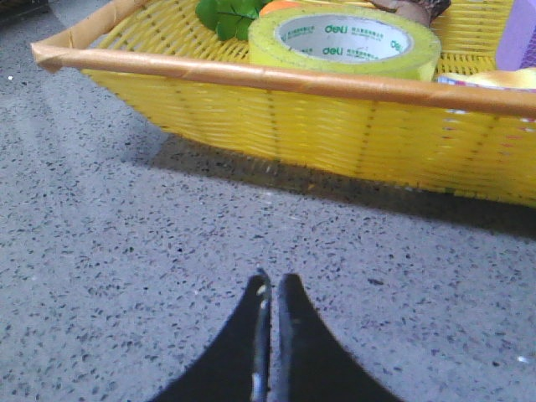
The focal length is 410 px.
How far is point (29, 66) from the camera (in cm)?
33.8
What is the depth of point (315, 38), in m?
0.284
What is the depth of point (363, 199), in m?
0.218
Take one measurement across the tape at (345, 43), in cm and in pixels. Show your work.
Real size ≈ 11.0 cm
Opposite edges: (249, 31), (441, 47)
Size in the image = √((441 − 249)² + (47 − 31)²) = 193 px
